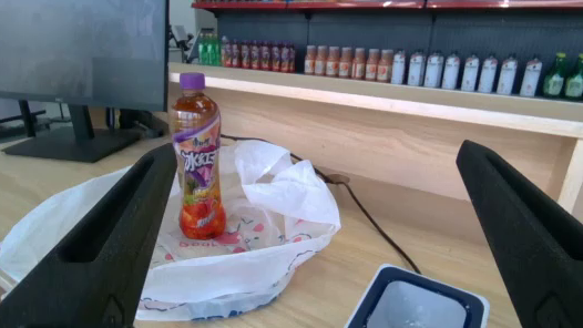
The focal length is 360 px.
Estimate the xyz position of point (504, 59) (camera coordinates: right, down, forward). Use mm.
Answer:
(1118, -547, 1888)

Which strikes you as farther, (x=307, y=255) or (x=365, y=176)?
(x=365, y=176)

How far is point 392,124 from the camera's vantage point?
0.645 meters

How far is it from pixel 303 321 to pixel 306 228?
0.111 m

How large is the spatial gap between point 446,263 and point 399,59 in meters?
1.736

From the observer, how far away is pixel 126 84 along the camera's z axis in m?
0.751

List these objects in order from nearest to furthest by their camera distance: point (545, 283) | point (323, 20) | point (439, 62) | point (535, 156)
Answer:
point (545, 283) < point (535, 156) < point (439, 62) < point (323, 20)

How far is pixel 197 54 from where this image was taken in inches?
98.10

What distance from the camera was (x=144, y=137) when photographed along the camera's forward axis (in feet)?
2.959

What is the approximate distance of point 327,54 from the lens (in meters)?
2.181

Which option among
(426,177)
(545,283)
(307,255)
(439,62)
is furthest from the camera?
(439,62)

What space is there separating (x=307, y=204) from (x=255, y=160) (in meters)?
0.092

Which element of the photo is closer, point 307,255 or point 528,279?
point 528,279

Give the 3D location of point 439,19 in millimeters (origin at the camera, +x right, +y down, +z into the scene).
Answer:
(808, -786, 1975)

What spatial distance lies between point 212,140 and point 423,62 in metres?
1.799

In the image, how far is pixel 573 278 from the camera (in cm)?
6.9

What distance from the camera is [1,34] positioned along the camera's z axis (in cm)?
80.0

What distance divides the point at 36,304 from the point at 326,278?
390 millimetres

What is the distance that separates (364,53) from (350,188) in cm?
163.8

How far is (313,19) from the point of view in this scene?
229.7cm

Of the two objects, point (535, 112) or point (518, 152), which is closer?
point (535, 112)

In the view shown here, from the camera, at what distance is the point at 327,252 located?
475 millimetres

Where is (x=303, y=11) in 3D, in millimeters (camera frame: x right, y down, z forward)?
(77, -958, 2302)
